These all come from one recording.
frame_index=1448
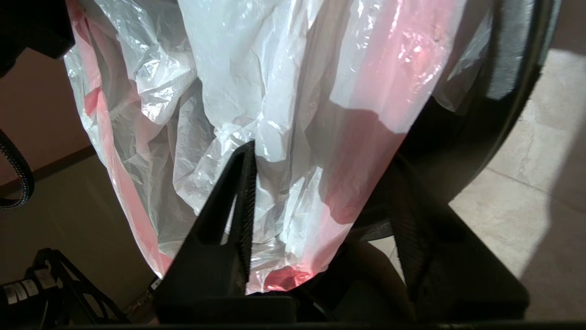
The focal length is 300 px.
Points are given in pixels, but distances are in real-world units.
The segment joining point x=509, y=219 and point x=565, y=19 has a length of 23.8 centimeters.
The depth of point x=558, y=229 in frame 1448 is 34.9 centimeters.
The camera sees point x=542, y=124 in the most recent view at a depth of 30.7 centimeters.
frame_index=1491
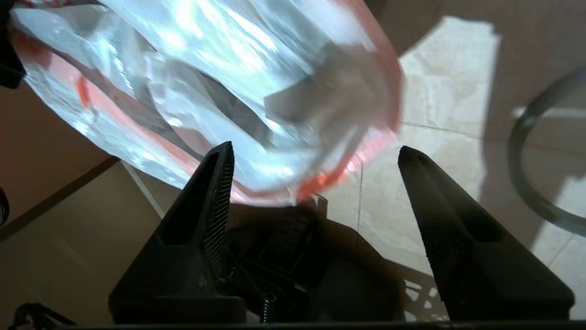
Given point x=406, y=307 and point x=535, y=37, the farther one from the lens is point x=406, y=307.
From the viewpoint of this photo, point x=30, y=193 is 61.0 centimeters away.
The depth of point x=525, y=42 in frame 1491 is 31.0 centimeters.
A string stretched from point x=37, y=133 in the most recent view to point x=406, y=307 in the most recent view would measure 92.0 centimeters.
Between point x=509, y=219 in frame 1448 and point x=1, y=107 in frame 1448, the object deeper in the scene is point x=1, y=107 in frame 1448.
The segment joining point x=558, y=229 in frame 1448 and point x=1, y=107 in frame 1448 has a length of 84.8 centimeters.
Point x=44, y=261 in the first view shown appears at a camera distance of 54.3 centimeters.
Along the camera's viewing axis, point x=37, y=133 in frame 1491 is 60.8 centimeters out.
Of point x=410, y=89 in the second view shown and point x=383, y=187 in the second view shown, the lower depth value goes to point x=410, y=89 in the second view shown.
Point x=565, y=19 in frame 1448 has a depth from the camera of 25.9 centimeters.
